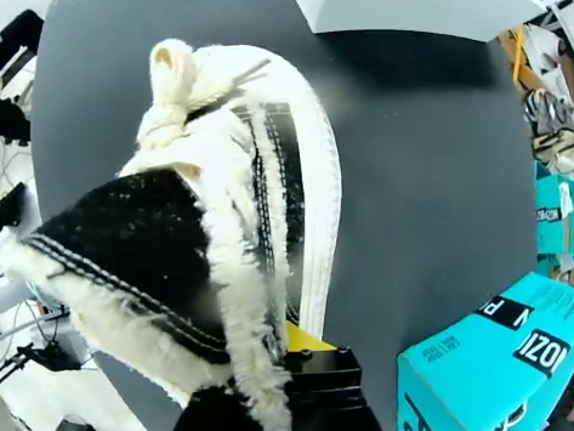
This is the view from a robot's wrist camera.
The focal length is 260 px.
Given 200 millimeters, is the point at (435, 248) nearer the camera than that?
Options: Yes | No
No
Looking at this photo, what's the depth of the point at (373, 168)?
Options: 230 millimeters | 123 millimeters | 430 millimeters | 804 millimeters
230 millimeters
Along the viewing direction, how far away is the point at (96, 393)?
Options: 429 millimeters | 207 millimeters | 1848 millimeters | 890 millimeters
890 millimeters
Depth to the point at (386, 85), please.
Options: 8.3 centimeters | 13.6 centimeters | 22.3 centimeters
22.3 centimeters
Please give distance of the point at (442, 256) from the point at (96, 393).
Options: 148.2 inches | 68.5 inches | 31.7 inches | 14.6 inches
68.5 inches
